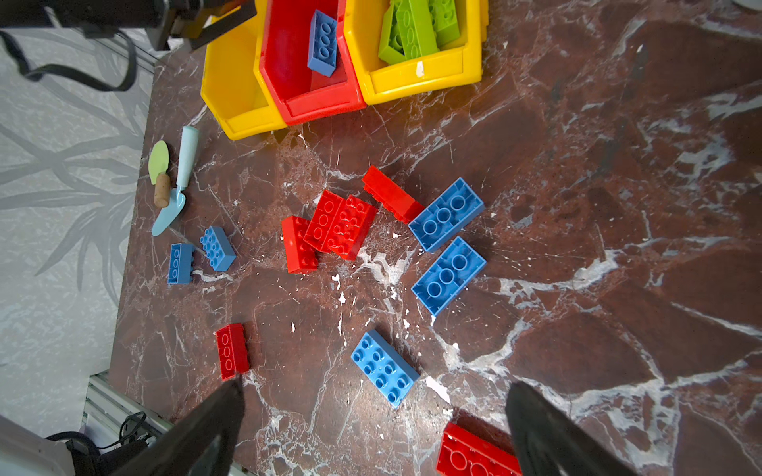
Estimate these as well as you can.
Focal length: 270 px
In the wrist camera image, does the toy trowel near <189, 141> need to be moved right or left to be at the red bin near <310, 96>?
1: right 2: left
1
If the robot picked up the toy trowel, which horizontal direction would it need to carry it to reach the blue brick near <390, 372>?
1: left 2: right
2
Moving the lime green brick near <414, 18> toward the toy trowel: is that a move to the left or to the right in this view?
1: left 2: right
1
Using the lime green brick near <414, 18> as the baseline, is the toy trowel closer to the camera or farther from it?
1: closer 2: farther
2
